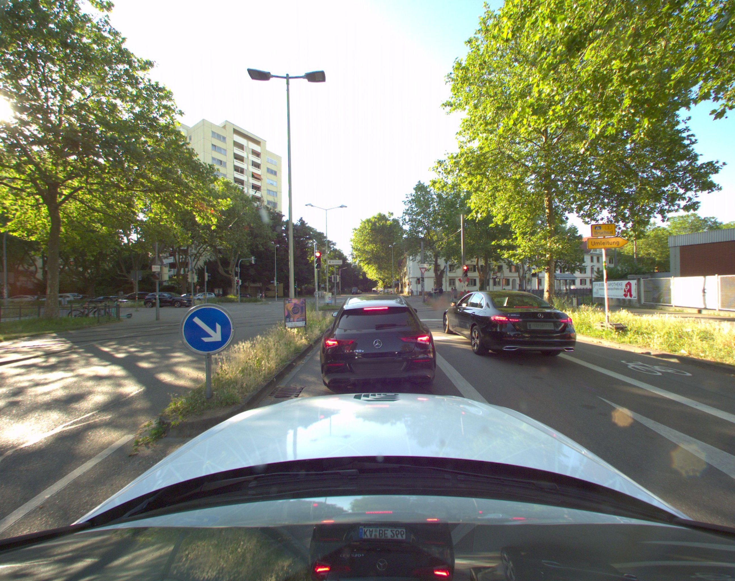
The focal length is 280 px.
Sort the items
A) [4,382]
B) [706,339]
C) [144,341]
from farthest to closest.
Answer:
[144,341] → [706,339] → [4,382]

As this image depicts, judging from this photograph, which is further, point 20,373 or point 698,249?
point 698,249

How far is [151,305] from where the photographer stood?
87.3 feet

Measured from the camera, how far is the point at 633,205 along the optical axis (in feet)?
47.0

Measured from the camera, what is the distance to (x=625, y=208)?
15.4 meters

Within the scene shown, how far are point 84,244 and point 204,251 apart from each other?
1302 inches

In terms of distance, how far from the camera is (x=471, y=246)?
107 feet

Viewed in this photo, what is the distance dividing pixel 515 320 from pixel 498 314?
0.34 metres

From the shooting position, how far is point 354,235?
2556 inches

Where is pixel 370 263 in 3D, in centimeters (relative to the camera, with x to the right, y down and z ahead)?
(-48, -571, 6268)

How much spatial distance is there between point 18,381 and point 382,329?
7.11 metres

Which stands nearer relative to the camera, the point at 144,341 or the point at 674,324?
the point at 674,324

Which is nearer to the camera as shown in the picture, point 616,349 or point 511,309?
point 511,309

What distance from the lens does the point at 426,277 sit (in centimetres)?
5845

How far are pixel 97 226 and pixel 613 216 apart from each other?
31.7 metres

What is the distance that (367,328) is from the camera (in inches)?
151

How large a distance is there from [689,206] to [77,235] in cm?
3371

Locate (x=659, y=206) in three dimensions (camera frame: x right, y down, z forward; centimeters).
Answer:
(1539, -435, 1478)

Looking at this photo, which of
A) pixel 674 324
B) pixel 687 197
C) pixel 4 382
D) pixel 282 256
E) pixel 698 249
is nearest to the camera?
pixel 4 382

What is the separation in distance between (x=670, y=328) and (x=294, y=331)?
10441 mm

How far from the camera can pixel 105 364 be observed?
6295 millimetres

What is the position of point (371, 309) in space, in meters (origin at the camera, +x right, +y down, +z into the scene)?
(-0.03, 0.31, 4.20)

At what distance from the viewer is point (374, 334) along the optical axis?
371 centimetres
